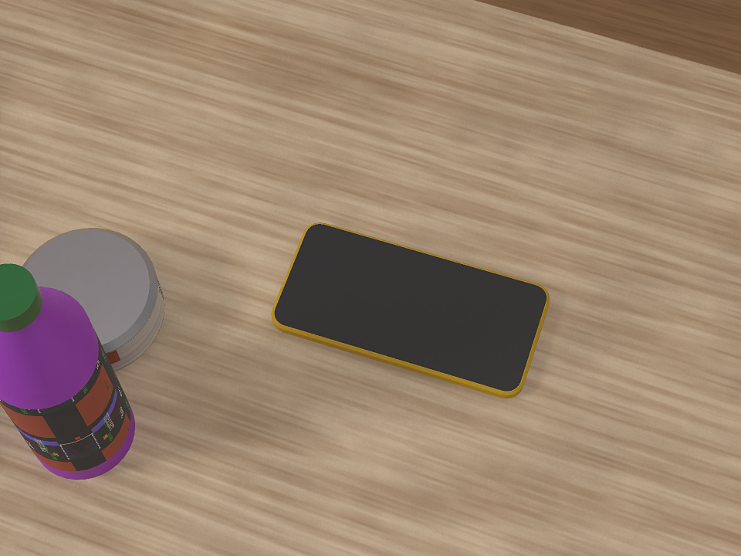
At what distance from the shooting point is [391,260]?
89.4cm

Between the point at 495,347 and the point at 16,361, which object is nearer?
the point at 16,361

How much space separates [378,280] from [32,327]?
0.245 meters

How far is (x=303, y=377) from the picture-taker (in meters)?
0.870

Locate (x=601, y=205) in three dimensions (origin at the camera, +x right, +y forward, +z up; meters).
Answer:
(0.143, 0.916, 0.045)

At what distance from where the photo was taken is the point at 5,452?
85.5cm

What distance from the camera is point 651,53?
0.965 m

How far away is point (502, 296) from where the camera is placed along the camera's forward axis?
88.1cm

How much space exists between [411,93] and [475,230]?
0.108m

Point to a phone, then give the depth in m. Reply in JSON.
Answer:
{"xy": [412, 310], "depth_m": 0.879}

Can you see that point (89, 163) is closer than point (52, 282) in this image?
No

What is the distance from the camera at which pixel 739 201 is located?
914 millimetres

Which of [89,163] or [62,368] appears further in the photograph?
[89,163]

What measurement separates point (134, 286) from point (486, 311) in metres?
0.207

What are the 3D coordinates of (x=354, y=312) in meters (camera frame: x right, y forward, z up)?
(-0.009, 0.879, -0.020)

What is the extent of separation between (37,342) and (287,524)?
0.195m

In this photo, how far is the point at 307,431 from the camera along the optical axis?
855 millimetres

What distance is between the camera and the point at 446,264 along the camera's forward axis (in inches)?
35.10
